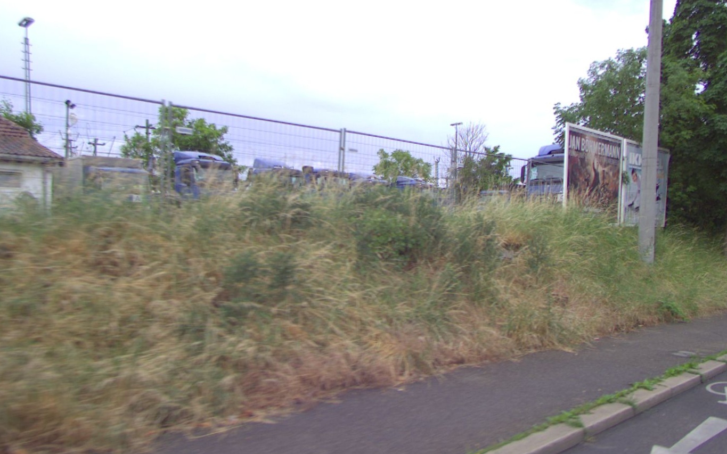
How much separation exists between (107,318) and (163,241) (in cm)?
196

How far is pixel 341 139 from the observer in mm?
10207

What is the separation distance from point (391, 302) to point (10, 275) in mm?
4298

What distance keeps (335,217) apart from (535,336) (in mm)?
3726

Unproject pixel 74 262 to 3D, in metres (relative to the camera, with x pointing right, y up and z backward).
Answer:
(-2.96, -0.35, -5.23)

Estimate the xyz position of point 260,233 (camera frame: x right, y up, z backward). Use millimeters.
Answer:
(-1593, -98, -8037)

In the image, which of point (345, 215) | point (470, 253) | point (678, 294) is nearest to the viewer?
point (470, 253)

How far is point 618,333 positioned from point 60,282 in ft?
28.0

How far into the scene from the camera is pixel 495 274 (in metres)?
7.99

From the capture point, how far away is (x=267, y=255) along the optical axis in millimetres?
5995

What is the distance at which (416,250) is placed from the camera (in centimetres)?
884

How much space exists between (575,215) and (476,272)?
637cm

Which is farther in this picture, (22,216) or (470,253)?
(470,253)

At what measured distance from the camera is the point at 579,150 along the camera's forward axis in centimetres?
1580

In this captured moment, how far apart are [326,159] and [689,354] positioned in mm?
6457

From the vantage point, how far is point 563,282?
9.63m

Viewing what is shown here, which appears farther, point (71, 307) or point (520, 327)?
point (520, 327)

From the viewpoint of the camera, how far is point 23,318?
4318 mm

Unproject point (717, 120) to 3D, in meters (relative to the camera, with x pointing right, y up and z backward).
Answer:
(11.66, 3.36, -18.47)

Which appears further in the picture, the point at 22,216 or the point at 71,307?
the point at 22,216

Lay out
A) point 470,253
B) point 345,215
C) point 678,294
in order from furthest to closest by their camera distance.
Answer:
point 678,294 → point 345,215 → point 470,253

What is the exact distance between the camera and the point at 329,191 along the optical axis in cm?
979

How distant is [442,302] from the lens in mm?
7568
